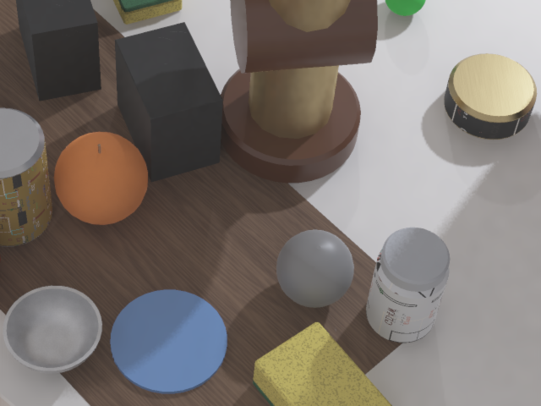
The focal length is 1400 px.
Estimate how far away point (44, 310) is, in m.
1.189
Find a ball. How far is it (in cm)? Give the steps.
Position in the image: (314, 268)
Opposite edges: (287, 241), (342, 295)
Size in pixels = sqrt((342 - 287)**2 + (295 - 241)**2) = 77 px
True size ~ 6.5 cm
Depth = focal length * true size / size in pixels = 1400 * 6.5 / 77 = 118.2 cm
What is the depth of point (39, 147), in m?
1.164
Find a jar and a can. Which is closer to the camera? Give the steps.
Jar: at (407, 284), depth ~ 112.7 cm
Can: at (489, 96), depth ~ 132.4 cm
Compare the depths: 112.7 < 132.4
Closer to the camera: jar
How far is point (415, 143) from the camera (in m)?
1.331
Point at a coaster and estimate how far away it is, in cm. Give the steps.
Position in the image: (168, 342)
Opposite edges: (111, 341), (226, 341)
Size in pixels = 226 - 111 = 115 px
True size ~ 9.8 cm
Depth = focal length * true size / size in pixels = 1400 * 9.8 / 115 = 119.3 cm
